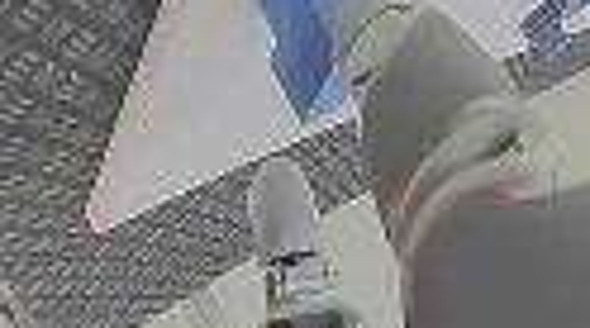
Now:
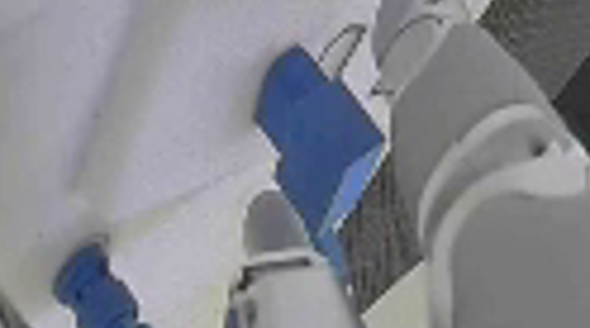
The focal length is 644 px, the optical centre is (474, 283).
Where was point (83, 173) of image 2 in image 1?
out of view
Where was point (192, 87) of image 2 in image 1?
out of view
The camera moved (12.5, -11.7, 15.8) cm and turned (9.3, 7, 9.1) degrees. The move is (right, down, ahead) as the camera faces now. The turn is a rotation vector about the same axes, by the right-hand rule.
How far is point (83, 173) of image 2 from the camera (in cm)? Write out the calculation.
Same point in image 1: out of view, so can't triangulate
Depth by eye ≈ 10.5 cm
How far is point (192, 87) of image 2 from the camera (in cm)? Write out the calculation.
Same point in image 1: out of view, so can't triangulate
Depth by eye ≈ 11.5 cm
